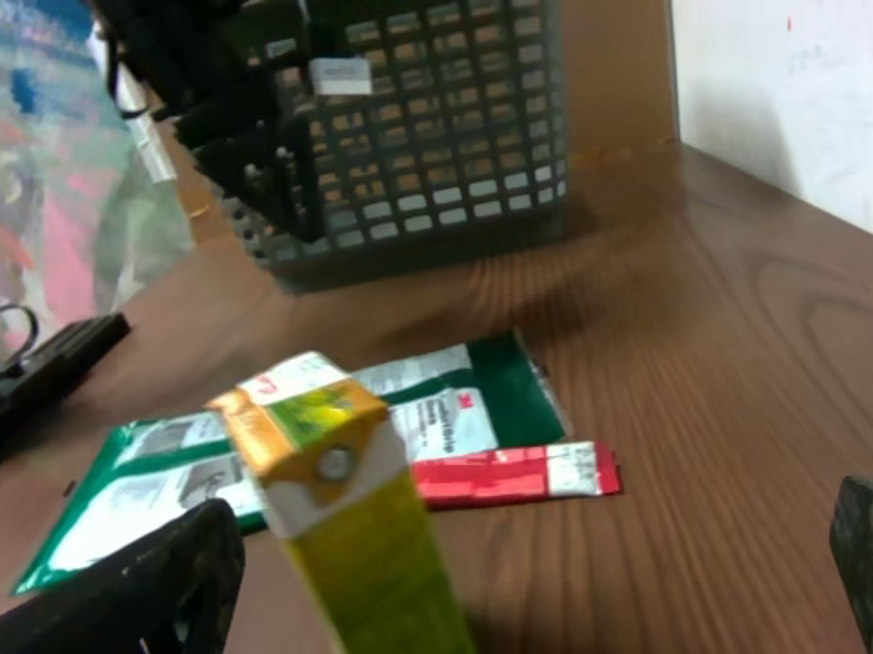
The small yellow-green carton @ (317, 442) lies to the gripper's left.
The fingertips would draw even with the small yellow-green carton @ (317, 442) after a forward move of 5.0 cm.
